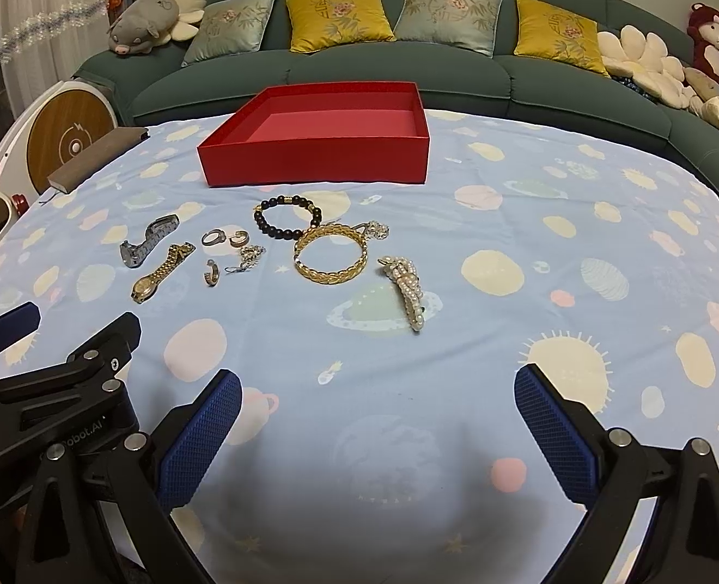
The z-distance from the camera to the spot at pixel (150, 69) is 99.3 cm.
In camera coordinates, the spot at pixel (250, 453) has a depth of 15.5 cm.
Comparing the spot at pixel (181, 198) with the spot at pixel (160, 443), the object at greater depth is the spot at pixel (181, 198).
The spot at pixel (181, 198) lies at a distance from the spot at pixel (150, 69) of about 128.4 cm.
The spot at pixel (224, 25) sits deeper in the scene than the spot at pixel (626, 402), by 88.3 cm.
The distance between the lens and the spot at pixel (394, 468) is 14.9 cm.
